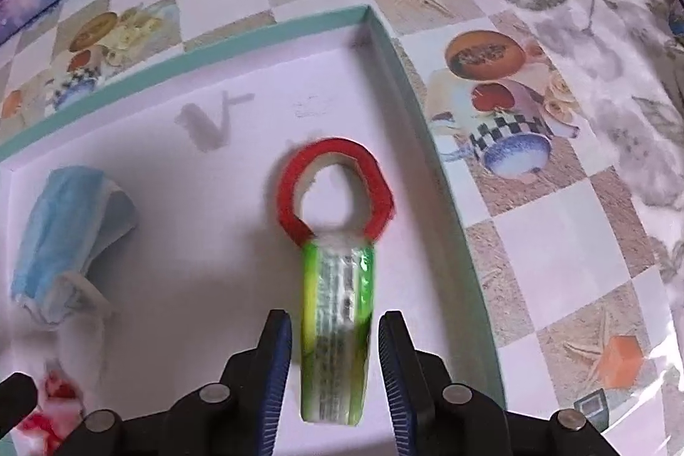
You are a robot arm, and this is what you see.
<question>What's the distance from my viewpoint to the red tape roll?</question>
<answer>0.179 m</answer>
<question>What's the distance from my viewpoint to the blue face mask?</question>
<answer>0.183 m</answer>
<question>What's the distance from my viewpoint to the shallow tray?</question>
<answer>0.209 m</answer>
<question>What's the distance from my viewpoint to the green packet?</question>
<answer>0.116 m</answer>
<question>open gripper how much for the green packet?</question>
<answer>0.022 m</answer>
